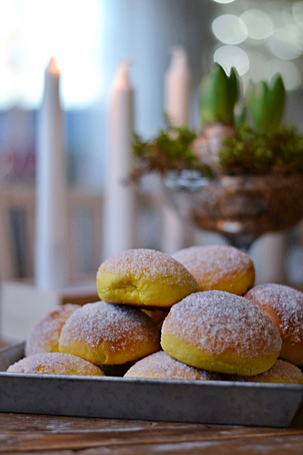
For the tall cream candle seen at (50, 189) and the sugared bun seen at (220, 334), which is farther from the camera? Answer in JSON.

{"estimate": "tall cream candle"}

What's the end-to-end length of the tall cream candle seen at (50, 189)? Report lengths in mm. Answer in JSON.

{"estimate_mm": 214}

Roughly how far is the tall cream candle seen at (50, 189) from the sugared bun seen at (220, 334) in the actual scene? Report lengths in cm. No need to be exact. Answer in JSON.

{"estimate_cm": 29}

